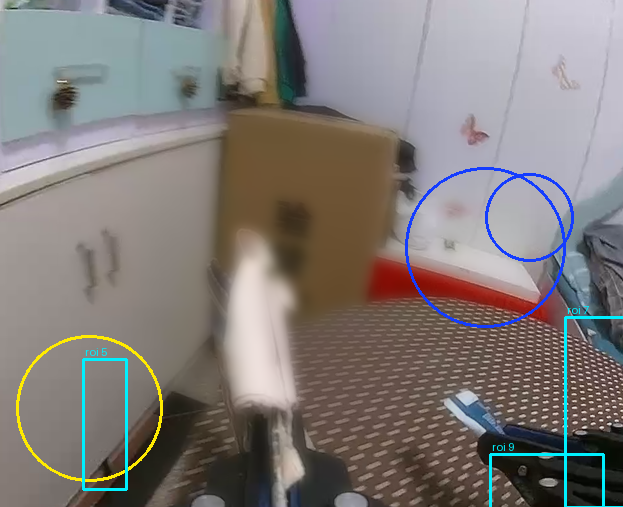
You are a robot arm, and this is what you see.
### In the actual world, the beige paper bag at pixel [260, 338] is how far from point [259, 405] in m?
0.022 m

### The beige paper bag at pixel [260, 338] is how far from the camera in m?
0.112 m

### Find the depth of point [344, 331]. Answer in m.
0.366 m

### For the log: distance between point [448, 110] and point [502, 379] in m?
1.437 m

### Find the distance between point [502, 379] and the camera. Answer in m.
0.333 m

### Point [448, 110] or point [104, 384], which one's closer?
point [104, 384]

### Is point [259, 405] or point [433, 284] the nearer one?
point [259, 405]

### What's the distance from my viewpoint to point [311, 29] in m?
1.475 m

